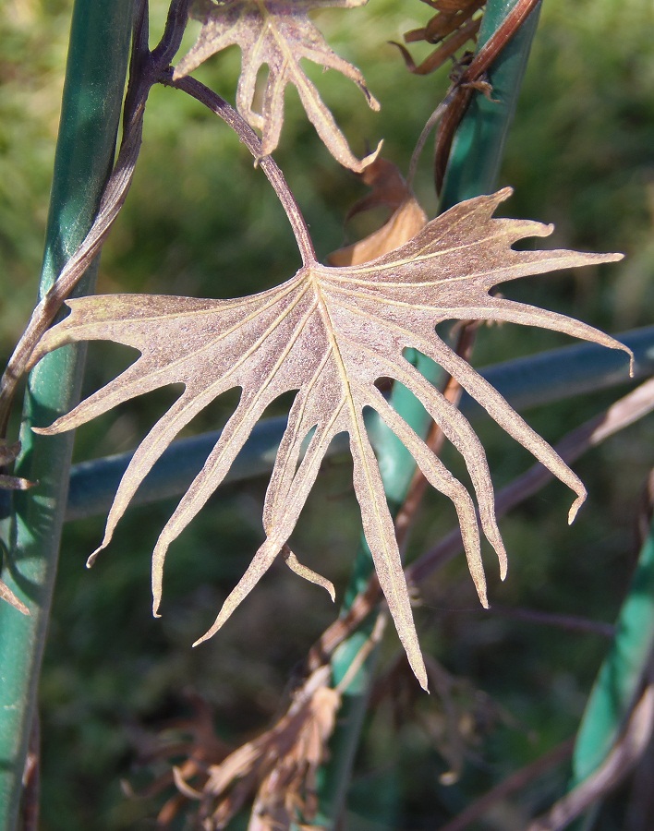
What distance separates the central leaf midrib near 355,418 from the camera? No need to be exact. -> About 0.22 m.
